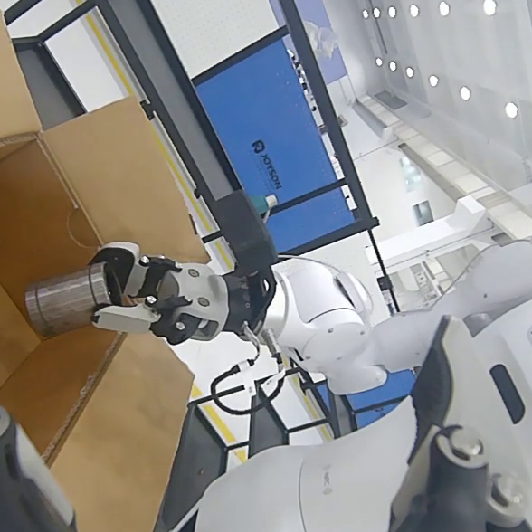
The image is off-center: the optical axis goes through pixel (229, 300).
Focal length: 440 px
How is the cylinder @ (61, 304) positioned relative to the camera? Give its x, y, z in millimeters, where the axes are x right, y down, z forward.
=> (-139, 1, 362)
